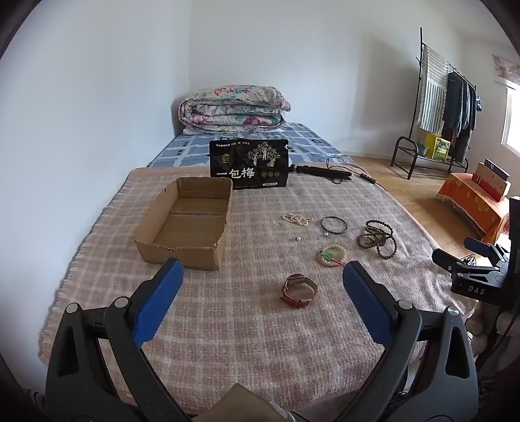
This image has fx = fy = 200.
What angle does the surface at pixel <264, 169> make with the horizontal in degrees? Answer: 73
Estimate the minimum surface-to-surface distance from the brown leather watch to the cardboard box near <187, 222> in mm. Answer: 114
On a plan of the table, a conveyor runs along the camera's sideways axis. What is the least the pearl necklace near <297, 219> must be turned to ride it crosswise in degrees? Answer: 72
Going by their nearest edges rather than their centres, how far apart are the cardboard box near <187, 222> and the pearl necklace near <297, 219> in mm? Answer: 133
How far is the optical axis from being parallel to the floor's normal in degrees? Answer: 54
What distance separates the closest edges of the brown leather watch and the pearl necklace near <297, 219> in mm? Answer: 172
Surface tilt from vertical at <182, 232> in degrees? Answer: 89
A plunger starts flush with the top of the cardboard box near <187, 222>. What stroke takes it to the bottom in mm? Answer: 59
